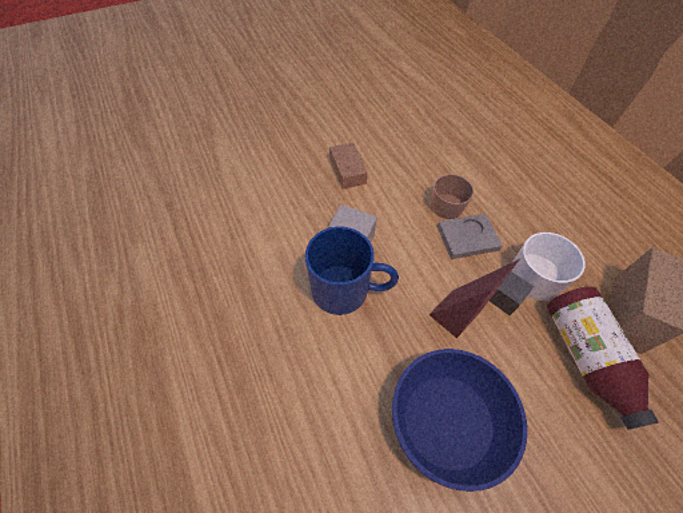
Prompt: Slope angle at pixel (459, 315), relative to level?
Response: 90°

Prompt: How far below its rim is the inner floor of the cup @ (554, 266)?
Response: 5cm

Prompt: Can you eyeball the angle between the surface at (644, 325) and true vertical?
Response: 0°

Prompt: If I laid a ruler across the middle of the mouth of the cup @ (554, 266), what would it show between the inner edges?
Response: 7cm

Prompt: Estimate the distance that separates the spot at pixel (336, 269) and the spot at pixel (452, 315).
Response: 17cm

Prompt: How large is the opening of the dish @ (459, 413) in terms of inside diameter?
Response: 13cm

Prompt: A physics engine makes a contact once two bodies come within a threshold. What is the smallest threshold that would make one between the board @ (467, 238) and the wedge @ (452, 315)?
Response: 5cm

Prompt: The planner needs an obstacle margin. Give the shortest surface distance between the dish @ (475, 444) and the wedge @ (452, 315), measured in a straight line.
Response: 3cm

